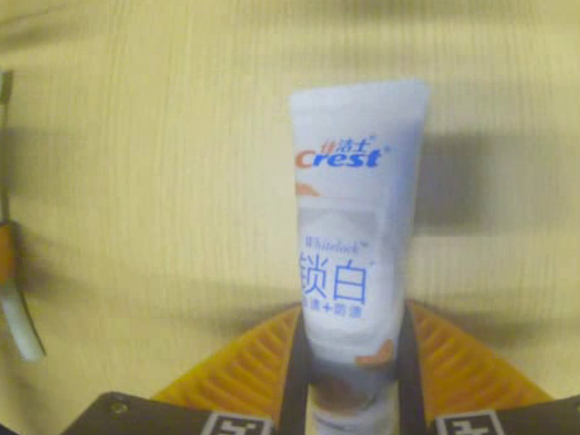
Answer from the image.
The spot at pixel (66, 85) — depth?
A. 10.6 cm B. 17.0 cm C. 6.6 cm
B
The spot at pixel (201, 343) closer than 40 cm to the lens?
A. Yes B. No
A
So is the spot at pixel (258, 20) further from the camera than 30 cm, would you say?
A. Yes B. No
B
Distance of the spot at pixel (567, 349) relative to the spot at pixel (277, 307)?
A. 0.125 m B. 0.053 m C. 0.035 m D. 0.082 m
A
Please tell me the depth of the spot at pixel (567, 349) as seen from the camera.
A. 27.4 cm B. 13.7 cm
B
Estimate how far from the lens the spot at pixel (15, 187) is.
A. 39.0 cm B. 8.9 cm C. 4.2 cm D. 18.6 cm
D
